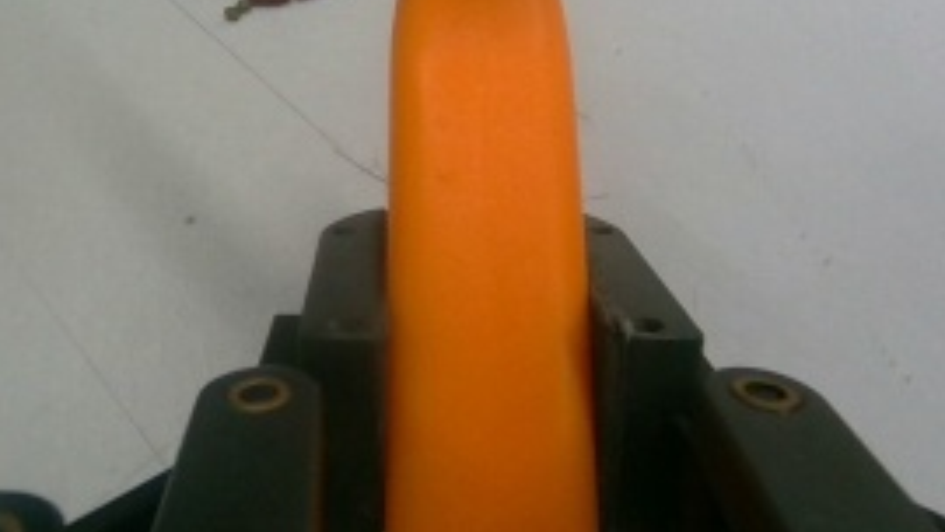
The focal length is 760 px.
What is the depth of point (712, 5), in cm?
25.5
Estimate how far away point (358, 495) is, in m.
0.079
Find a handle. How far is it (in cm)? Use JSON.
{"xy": [481, 75], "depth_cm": 9.3}
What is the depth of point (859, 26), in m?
0.249
